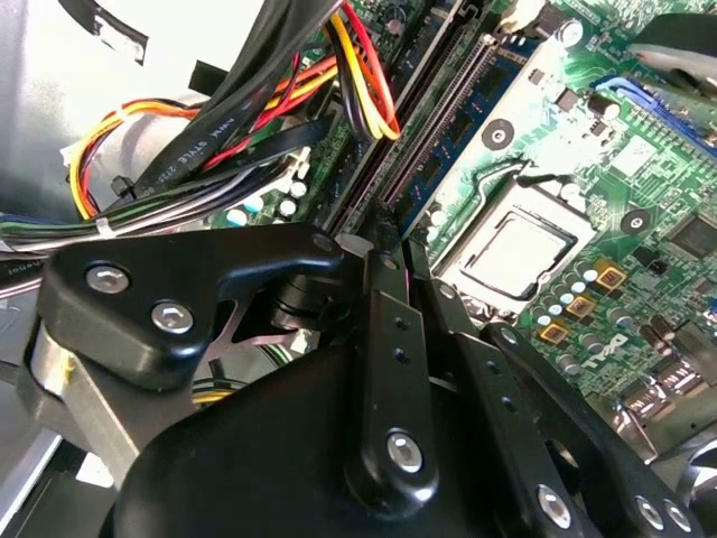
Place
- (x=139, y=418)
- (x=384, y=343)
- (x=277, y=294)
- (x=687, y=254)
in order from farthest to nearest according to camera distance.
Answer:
(x=687, y=254)
(x=277, y=294)
(x=384, y=343)
(x=139, y=418)

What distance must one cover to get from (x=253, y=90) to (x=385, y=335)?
0.058 metres

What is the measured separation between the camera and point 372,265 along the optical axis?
0.395ft

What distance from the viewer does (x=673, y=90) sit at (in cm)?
12.3

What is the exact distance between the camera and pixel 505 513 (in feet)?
0.216

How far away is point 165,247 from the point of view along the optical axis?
85mm

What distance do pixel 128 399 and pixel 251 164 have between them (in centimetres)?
6.9

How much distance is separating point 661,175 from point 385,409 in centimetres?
16.6

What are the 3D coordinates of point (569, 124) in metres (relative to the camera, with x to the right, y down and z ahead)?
(0.078, -0.052, 0.162)

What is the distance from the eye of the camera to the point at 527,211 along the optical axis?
6.97 inches

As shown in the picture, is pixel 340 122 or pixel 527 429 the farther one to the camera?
pixel 340 122

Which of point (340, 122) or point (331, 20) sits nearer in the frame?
point (331, 20)

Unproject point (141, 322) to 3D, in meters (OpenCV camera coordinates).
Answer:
(-0.033, 0.009, 0.068)

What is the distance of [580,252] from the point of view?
19.2cm

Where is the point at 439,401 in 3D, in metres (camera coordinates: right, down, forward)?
(0.017, 0.027, 0.088)

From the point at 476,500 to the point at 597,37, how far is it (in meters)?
0.149

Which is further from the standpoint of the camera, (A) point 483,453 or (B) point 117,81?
(B) point 117,81

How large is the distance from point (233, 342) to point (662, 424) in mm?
241

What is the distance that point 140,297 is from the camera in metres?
0.072

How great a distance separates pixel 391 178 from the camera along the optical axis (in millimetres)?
167

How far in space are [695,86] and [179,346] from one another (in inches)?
5.50

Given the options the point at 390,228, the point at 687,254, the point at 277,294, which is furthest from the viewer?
the point at 687,254

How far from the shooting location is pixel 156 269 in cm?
7.8
